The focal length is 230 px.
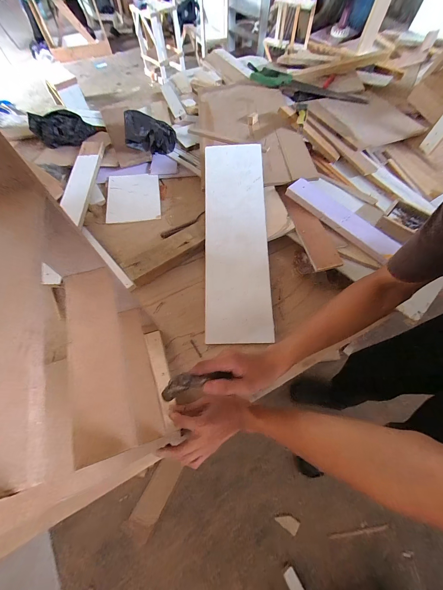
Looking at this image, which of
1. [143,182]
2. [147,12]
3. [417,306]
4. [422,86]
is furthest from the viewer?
[147,12]

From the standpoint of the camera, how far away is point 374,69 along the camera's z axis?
1.07 meters

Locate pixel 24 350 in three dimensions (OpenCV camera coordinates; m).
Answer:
(-0.097, 0.027, 0.114)

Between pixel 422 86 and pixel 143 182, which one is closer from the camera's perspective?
pixel 143 182

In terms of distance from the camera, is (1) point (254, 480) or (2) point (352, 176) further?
(1) point (254, 480)

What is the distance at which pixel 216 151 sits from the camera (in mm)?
606

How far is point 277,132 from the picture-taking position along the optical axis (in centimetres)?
69.7

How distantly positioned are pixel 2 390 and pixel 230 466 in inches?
46.23

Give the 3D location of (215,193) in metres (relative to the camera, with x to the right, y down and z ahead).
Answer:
(-0.015, -0.257, 0.582)

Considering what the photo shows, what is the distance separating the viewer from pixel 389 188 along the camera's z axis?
0.67m

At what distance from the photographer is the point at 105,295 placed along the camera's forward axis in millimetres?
257

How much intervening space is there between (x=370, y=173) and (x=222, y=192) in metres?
0.47

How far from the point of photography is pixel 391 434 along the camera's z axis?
0.26 m

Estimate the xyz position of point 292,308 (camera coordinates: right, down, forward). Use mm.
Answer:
(164, 32, 533)

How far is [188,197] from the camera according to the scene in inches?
26.75

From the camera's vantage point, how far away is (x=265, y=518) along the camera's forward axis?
3.060 ft

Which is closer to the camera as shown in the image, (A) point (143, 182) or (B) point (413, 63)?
(A) point (143, 182)

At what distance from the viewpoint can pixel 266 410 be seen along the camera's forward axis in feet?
1.25

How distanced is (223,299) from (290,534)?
103.9cm

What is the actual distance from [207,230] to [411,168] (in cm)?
72.3

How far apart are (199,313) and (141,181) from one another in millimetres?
457

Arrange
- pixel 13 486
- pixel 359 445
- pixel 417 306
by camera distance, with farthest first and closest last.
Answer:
pixel 417 306 > pixel 359 445 > pixel 13 486

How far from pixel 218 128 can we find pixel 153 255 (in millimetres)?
500
